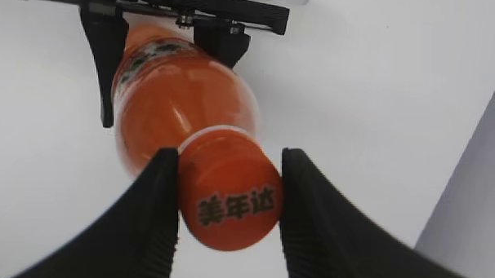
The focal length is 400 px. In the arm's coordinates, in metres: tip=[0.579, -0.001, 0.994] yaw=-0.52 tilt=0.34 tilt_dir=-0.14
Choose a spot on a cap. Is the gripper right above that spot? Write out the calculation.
Cap: at (229, 198)
Going straight down, the gripper lands at: (231, 181)
Gap right in the picture ≈ -0.005 m
Gap up in the picture ≈ 0.002 m
Picture right, in the arm's axes = (cos(yaw), sin(yaw)) = (cos(-0.52), sin(-0.52)) = (0.868, -0.497)
Picture up, in the arm's axes = (-sin(yaw), cos(yaw)) = (0.497, 0.868)
Move = gap right · picture right + gap up · picture up = -0.005 · (0.868, -0.497) + 0.002 · (0.497, 0.868) = (-0.003, 0.004) m
Goal = tip + move = (0.579, -0.001) + (-0.003, 0.004) = (0.576, 0.003) m
Length of the move = √((-0.003)² + 0.004²) = 0.005 m
Lined up (within 0.02 m)? 0.005 < 0.02, so yes
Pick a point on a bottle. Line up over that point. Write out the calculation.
Bottle: at (177, 97)
Going straight down, the gripper lands at: (231, 181)
Gap right in the picture ≈ -0.008 m
Gap up in the picture ≈ 0.016 m
Picture right, in the arm's axes = (cos(yaw), sin(yaw)) = (cos(-0.52), sin(-0.52)) = (0.868, -0.497)
Picture up, in the arm's axes = (-sin(yaw), cos(yaw)) = (0.497, 0.868)
Move = gap right · picture right + gap up · picture up = -0.008 · (0.868, -0.497) + 0.016 · (0.497, 0.868) = (0.001, 0.018) m
Goal = tip + move = (0.579, -0.001) + (0.001, 0.018) = (0.580, 0.017) m
Length of the move = √(0.001² + 0.018²) = 0.018 m
Lined up before the move (within 0.02 m)? 0.018 < 0.02, so yes
